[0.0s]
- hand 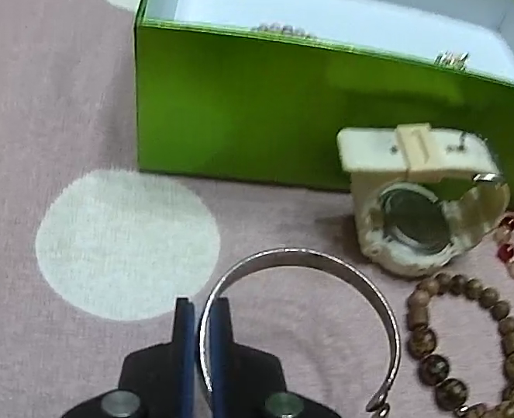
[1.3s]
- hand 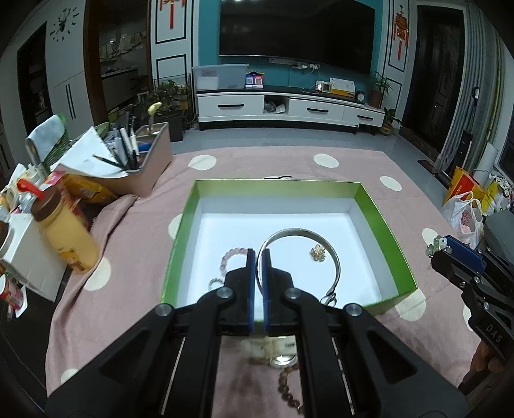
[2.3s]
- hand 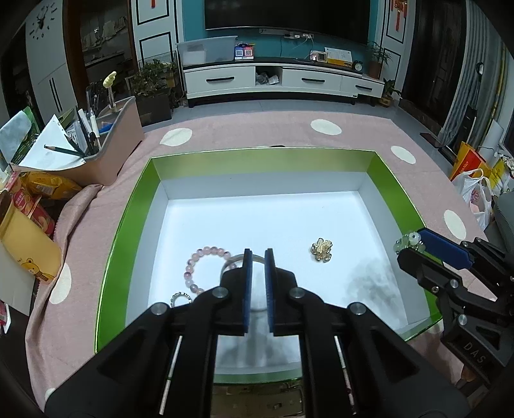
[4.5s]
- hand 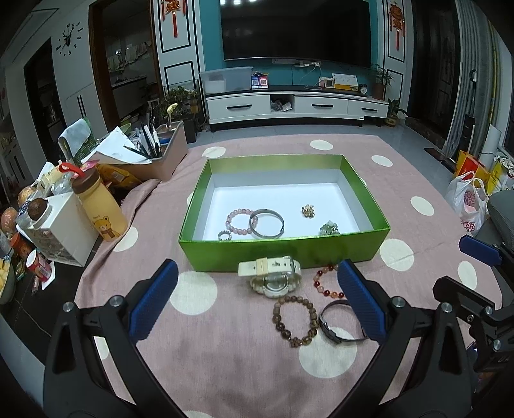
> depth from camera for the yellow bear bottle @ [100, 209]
About 27.5 cm
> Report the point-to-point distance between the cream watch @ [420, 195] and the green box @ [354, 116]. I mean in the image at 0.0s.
About 4.9 cm
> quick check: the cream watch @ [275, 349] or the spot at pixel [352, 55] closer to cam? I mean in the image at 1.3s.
The cream watch @ [275, 349]
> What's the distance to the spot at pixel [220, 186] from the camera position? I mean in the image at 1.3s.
About 29.9 cm
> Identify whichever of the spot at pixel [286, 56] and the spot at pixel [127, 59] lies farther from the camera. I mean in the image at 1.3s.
The spot at pixel [127, 59]
